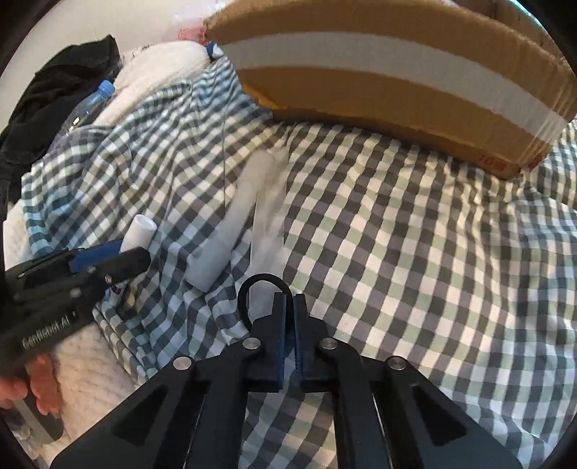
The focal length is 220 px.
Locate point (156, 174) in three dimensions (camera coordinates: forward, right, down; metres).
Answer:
(0.185, -0.132, -0.066)

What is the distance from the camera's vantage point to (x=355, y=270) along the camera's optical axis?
12.4cm

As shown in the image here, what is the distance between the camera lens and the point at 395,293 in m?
0.113

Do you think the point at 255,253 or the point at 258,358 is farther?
the point at 255,253

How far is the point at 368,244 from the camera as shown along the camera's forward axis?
130 mm

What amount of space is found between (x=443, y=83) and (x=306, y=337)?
0.153 m

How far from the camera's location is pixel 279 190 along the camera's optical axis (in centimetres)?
16.6

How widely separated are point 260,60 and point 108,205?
189 mm

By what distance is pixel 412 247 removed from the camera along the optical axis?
12.2cm

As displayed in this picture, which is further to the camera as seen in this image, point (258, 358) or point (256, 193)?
point (256, 193)

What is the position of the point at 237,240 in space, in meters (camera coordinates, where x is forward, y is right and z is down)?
(0.153, -0.036, 0.000)

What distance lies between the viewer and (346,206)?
0.146 meters

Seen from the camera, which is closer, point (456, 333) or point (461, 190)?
point (456, 333)

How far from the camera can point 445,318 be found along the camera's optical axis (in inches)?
3.81

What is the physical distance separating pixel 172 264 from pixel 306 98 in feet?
0.546

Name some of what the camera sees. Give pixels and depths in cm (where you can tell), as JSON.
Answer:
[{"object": "black ring", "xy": [252, 292]}, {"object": "pale translucent tube", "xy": [231, 231], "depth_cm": 15.2}, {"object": "checked cloth", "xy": [415, 252], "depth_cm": 12.0}]

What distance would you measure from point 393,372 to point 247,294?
0.095 meters

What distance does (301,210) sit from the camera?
153mm
